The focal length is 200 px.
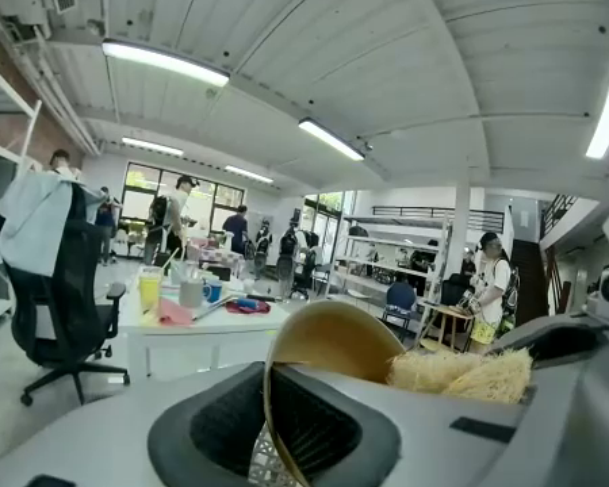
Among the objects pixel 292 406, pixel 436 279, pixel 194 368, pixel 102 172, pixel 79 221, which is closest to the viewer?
pixel 292 406

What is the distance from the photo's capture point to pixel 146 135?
3.063 metres

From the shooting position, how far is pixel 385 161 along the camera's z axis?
3637mm

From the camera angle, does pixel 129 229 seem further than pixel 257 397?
Yes

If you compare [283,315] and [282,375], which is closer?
[282,375]

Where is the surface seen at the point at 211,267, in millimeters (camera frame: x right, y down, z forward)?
(-512, 128, 1045)

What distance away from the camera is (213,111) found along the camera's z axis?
8.652 feet

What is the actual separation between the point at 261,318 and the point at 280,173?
4369mm

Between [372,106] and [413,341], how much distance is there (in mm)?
3201

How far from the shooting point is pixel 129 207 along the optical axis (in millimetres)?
3790

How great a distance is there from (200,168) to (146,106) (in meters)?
2.296

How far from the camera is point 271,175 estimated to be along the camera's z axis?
4.747m

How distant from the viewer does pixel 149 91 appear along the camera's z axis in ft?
6.519

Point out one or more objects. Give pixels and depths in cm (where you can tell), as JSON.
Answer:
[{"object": "scrubber", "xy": [464, 376]}, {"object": "bowl", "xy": [336, 341], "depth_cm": 14.0}]

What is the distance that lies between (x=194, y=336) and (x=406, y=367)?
578mm

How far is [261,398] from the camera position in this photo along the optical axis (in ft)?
0.277

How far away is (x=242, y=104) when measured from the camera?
2491mm

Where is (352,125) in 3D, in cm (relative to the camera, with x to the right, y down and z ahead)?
(72.2, -168.6, 276.0)
